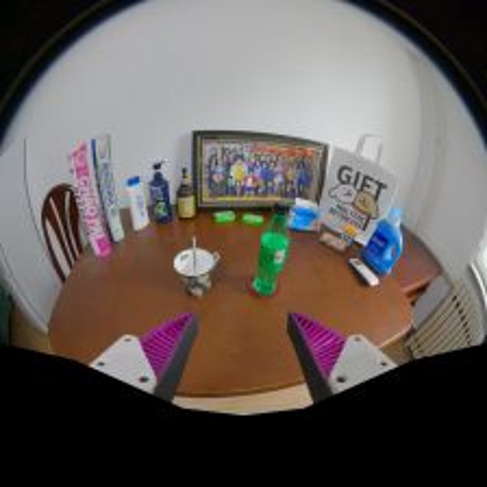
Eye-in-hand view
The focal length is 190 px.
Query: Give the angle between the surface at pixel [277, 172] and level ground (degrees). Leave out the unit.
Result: 80
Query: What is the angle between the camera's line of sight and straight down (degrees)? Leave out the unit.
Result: 53
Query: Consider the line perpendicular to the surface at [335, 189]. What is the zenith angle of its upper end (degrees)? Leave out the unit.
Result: 88
